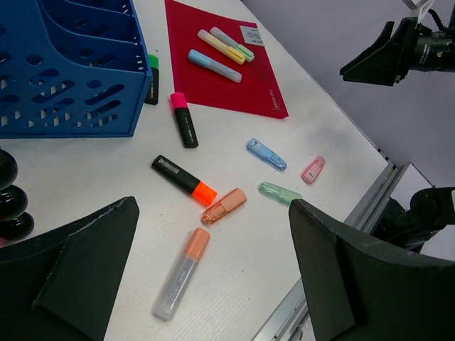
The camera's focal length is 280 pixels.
[request] If a tool sweeps the pink marker @ x=310, y=173 leftward in the camera image, does the pink marker @ x=310, y=173 get closer to the orange-capped marker @ x=173, y=291?
[reply] Yes.
[request] Reading this image like a line of Arabic text, which would you reach first, the orange-capped marker @ x=173, y=291 or the blue marker @ x=254, y=145?
[reply] The blue marker.
[request] Sorting items by how far they are from the camera, farthest first, does the orange-capped marker @ x=173, y=291 come after the blue marker @ x=254, y=145?
[reply] Yes.
[request] If the orange-capped marker @ x=173, y=291 and the blue marker @ x=254, y=145 were lined up directly in front of the lens without changing how far each is from it, which would be at least partly hidden, the orange-capped marker @ x=173, y=291 or the blue marker @ x=254, y=145?
[reply] The blue marker.
[request] Starting a slow downward pan at the top of the picture, which would a viewer see before the other: the pink marker @ x=310, y=173 or the orange-capped marker @ x=173, y=291?
[reply] The pink marker.
[request] A scan reads the image's pixels row by row starting from the top. Which does it reach first, the pink marker @ x=310, y=173 or the orange-capped marker @ x=173, y=291?
[reply] The pink marker.
